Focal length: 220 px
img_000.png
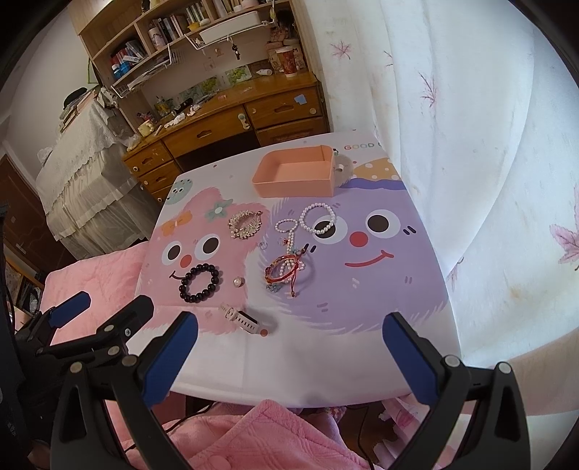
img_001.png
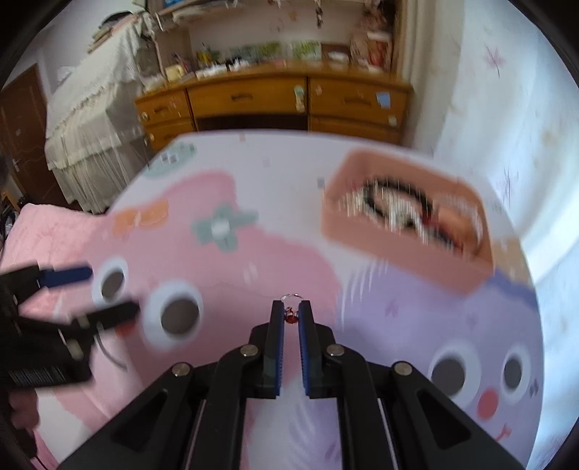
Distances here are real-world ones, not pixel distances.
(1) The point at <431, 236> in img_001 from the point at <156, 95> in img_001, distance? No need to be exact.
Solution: Roughly 1099 mm in a straight line.
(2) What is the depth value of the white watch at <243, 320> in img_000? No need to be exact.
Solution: Approximately 341 mm.
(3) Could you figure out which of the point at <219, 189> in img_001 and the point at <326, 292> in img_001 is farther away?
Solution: Looks like the point at <219, 189> in img_001.
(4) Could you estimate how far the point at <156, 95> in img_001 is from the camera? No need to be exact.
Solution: The point at <156, 95> in img_001 sits about 666 mm away.
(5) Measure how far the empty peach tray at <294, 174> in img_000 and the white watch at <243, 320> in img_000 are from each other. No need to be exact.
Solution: approx 359 mm
